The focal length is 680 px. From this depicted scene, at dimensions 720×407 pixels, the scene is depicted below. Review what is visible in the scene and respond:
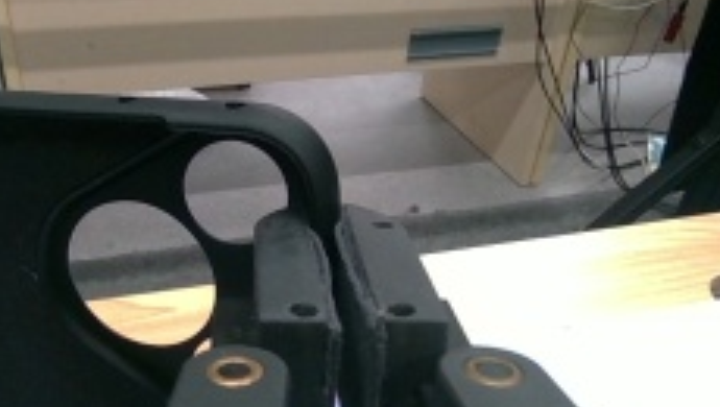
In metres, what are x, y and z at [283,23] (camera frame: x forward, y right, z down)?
(1.336, -0.154, -0.354)

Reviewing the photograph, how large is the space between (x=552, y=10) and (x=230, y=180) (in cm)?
82.0

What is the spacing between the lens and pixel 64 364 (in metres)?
0.117

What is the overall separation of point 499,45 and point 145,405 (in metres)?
1.517

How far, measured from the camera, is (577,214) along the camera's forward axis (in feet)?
5.589

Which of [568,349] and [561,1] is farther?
[561,1]

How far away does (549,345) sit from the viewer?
1.131ft

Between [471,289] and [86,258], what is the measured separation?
1.152 meters

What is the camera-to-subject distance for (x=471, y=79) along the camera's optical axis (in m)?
1.935

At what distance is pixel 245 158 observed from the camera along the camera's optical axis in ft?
5.804

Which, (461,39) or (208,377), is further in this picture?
(461,39)

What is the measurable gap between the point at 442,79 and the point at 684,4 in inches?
25.15

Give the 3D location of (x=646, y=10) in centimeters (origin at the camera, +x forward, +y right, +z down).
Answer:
(162.6, 62.3, -42.5)

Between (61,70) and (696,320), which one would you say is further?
(61,70)

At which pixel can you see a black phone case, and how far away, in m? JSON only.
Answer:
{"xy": [10, 320], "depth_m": 0.118}

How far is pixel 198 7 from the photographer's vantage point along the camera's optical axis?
1249 millimetres

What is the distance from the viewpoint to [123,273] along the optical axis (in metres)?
1.335

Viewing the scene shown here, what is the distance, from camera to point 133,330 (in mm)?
337
